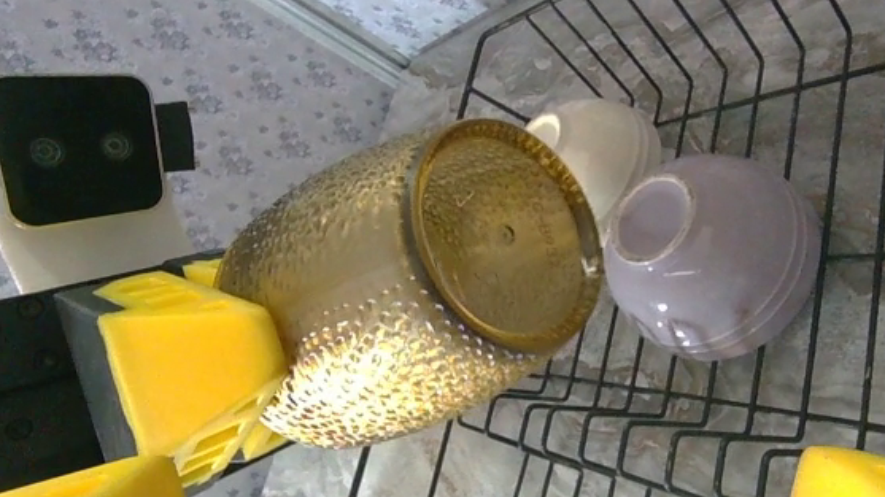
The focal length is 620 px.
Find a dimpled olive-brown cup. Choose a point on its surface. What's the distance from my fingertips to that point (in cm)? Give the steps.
Where the fingertips would meet: at (488, 483), depth ~ 9.3 cm
Dimpled olive-brown cup: at (417, 280), depth ~ 10.6 cm
Ahead = object depth - fingertip depth = 10.6 - 9.3 = 1.3 cm
Right of the fingertips ~ -1.2 cm
Down from the fingertips ~ -3.0 cm
Straight-line distance = sqrt(ahead**2 + right**2 + down**2) = sqrt(1.3**2 + (-1.2)**2 + (-3.0)**2) = 3.5 cm
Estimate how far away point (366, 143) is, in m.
0.942
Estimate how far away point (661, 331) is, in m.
0.320
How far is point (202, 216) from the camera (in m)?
0.791
